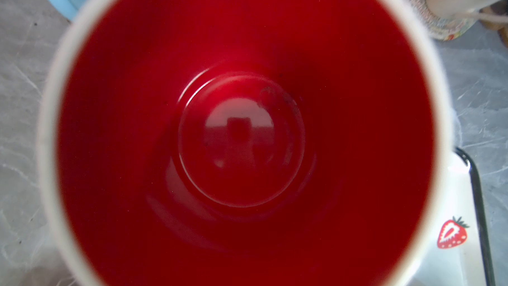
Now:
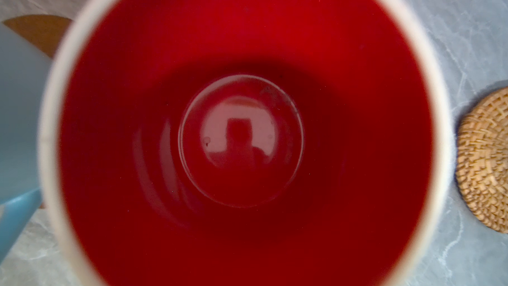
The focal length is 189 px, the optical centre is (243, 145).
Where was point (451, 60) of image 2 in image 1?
out of view
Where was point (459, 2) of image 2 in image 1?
out of view
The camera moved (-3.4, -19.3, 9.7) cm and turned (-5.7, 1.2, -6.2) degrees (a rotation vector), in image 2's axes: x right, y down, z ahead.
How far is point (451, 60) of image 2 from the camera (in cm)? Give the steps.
Match in image 1: out of view, so can't triangulate
Depth ≈ 14.4 cm
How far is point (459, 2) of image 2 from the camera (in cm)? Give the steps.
Match in image 1: out of view, so can't triangulate
Depth ≈ 14.4 cm
